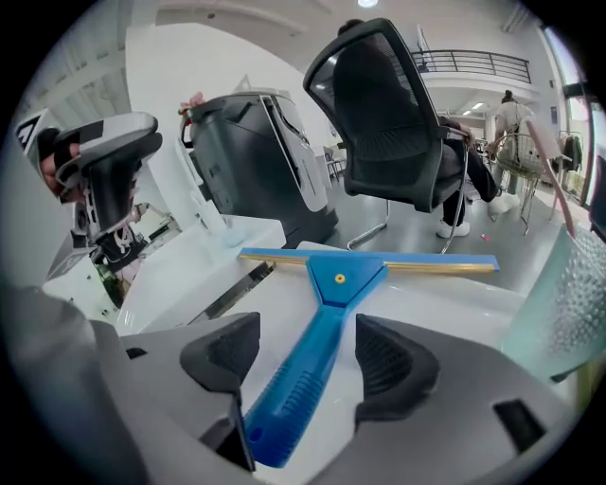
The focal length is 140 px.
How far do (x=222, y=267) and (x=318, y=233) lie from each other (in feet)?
2.94

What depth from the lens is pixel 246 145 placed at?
0.60m

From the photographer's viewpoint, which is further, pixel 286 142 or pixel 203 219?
pixel 286 142

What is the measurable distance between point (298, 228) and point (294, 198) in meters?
0.20

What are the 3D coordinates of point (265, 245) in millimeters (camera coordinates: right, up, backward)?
(-82, -4, -294)

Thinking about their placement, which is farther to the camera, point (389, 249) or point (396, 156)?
point (389, 249)

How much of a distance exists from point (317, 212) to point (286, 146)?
1.614 feet

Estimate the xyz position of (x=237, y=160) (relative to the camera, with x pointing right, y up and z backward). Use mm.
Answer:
(-334, 413, -615)

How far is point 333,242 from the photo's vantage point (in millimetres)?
1108

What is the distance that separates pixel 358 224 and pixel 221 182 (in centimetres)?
109.8

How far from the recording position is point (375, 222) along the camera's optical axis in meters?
1.20

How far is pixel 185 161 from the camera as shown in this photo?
1.023 feet

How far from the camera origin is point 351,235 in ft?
3.71

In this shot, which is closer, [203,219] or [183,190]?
[203,219]

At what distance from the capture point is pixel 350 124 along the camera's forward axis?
50.3cm

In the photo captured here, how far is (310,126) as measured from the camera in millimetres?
2453

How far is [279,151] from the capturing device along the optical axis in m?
0.72

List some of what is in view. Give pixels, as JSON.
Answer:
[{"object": "handle", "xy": [306, 379]}]
